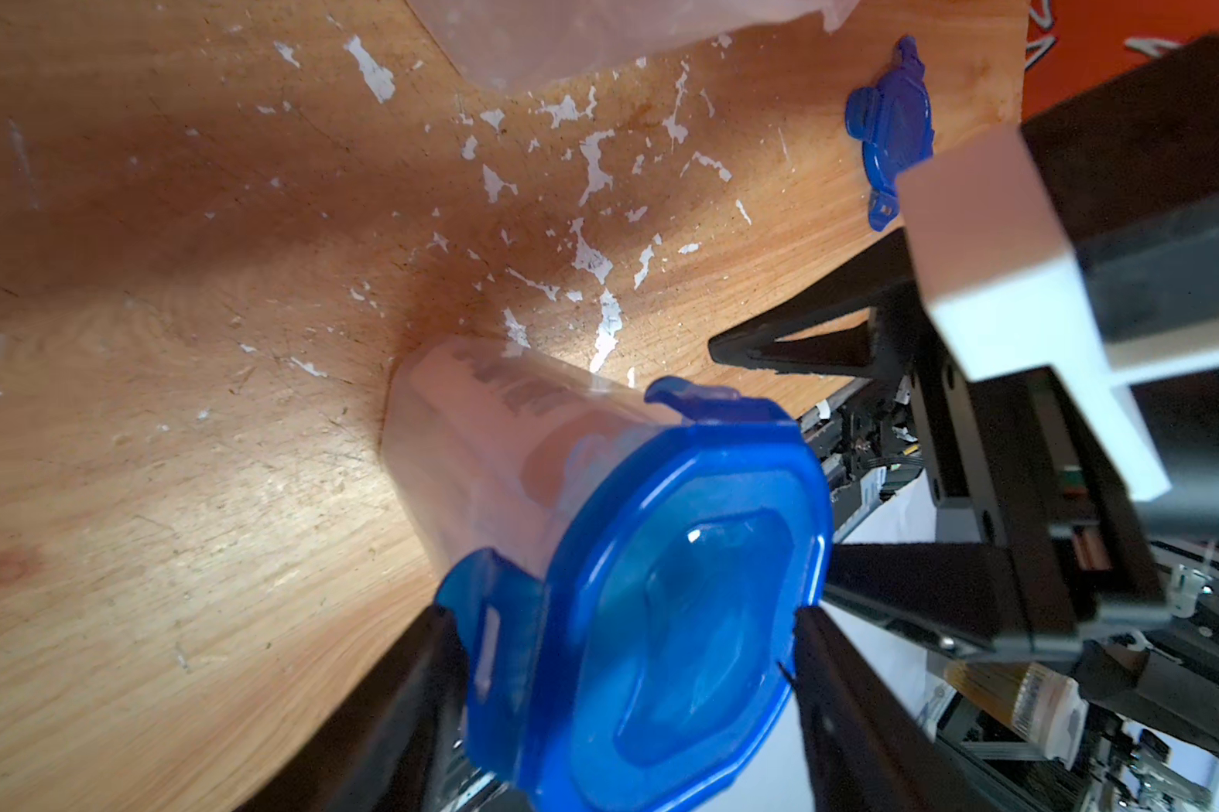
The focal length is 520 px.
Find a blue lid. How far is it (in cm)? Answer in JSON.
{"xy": [626, 683], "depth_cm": 9.5}
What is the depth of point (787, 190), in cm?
32.8
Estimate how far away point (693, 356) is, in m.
0.302
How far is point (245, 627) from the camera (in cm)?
18.5
